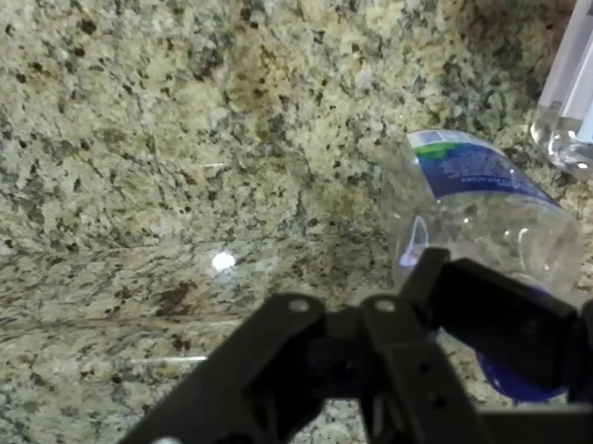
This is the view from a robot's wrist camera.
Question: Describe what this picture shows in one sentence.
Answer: A black gripper reaches over a clear plastic bottle with a blue label on a speckled granite surface, with part of another clear container at the right edge.

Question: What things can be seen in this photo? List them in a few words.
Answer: Black gripper, plastic bottle, another clear container, granite surface

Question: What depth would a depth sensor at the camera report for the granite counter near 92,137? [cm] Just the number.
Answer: 33.5

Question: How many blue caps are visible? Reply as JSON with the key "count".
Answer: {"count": 1}

